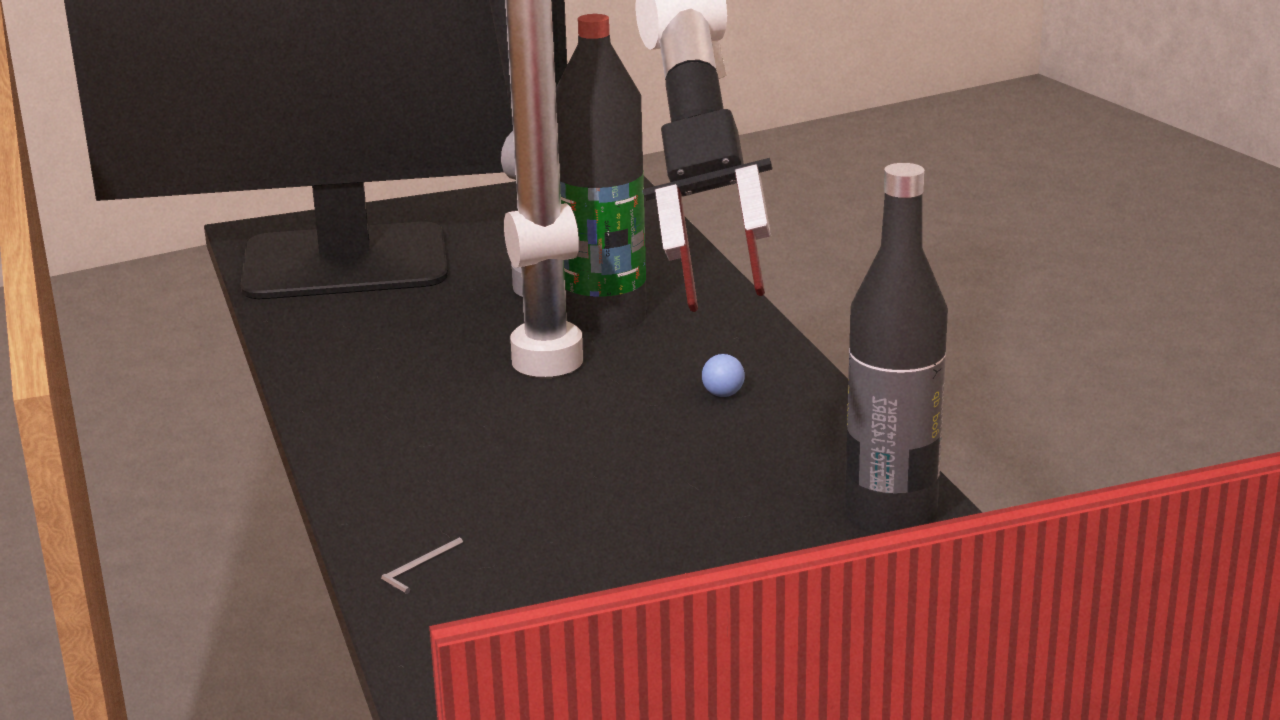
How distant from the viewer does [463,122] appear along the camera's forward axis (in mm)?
2014

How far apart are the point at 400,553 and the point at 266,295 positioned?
55.2 cm

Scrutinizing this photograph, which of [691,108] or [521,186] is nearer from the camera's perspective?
[691,108]

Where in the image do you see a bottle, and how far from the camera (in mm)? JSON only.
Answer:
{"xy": [896, 372], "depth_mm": 1461}

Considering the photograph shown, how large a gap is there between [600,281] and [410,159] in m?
0.296

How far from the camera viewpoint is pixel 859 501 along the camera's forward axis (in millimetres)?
1527

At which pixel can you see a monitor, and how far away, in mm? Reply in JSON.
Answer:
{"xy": [297, 118], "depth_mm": 1988}

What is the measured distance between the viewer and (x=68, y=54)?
4.299m

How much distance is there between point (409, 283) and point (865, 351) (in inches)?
26.88

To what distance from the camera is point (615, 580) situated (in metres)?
1.475

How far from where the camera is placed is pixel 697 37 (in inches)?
56.69

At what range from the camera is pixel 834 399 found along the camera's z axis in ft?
5.727

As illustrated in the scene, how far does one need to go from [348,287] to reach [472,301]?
136mm

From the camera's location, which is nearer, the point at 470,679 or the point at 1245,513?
the point at 470,679

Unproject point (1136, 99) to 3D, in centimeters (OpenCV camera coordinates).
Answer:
(141.4, -74.2, 535.7)

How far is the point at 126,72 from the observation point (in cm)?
194.2

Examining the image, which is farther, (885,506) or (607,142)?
(607,142)

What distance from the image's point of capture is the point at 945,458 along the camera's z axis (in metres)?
3.568

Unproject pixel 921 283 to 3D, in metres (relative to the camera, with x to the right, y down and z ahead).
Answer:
(0.216, -0.059, 1.446)
